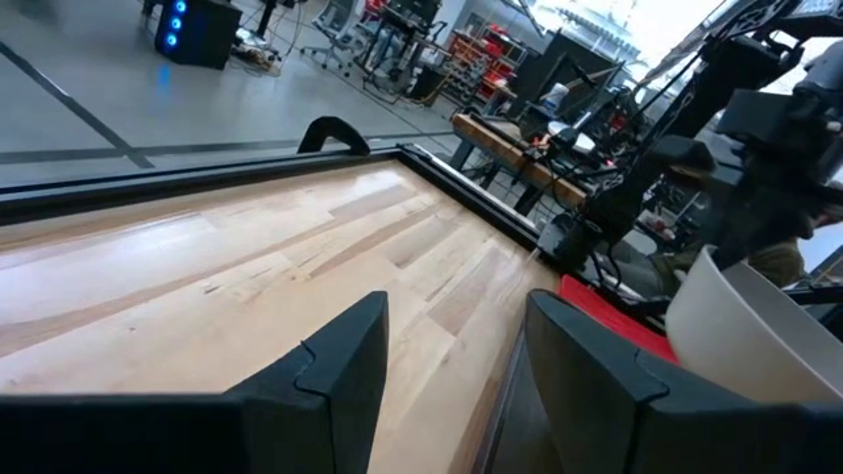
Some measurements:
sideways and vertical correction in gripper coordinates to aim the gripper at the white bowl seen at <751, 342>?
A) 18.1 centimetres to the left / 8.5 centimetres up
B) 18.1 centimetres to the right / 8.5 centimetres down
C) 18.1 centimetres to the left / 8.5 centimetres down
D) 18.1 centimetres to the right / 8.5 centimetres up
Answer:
B) 18.1 centimetres to the right / 8.5 centimetres down
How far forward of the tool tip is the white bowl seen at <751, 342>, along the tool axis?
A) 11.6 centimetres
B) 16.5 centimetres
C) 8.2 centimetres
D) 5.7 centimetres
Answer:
A) 11.6 centimetres
